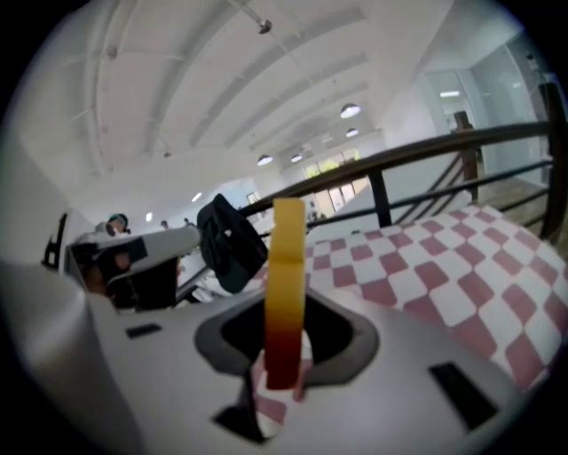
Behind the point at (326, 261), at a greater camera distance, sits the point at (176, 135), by 2.15m.
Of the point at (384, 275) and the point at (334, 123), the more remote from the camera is the point at (334, 123).
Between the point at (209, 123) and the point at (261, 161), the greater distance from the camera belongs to the point at (261, 161).
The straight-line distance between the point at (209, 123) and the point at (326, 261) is 4.35m.
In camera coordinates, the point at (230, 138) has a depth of 4.24m.
